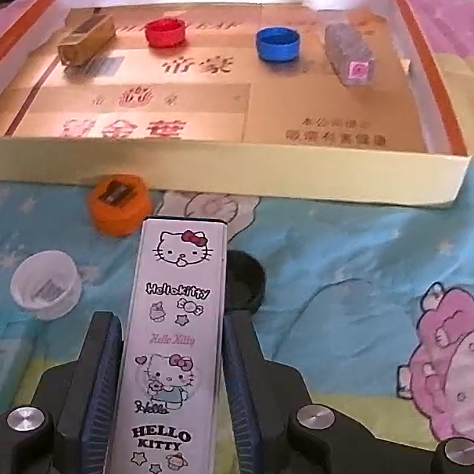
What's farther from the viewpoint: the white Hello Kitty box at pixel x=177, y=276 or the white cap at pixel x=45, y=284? The white cap.
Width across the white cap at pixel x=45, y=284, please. 1.2 inches.
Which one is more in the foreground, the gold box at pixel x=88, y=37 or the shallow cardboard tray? The shallow cardboard tray.
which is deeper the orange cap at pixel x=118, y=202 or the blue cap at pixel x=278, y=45 The blue cap.
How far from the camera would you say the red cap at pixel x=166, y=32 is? 13.2 inches.
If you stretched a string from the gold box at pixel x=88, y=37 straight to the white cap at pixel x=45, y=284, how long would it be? 8.1 inches.
